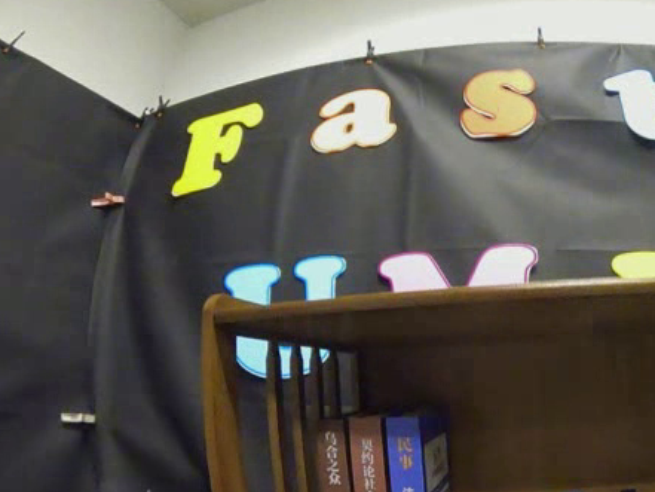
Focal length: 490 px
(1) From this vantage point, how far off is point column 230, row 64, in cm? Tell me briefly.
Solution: The estimated depth of point column 230, row 64 from the camera is 175.8 cm.
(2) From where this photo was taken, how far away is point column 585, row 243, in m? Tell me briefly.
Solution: In camera coordinates, point column 585, row 243 has a depth of 0.950 m.
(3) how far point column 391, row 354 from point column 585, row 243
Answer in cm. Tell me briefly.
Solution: The real-world distance between point column 391, row 354 and point column 585, row 243 is approximately 56.2 cm.
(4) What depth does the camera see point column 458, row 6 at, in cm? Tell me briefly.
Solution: Along the camera's viewing axis, point column 458, row 6 is 154.8 cm out.
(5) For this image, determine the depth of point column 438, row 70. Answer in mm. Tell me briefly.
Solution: Point column 438, row 70 sits 1331 mm from the camera.
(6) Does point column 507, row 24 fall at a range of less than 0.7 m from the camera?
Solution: Nope.
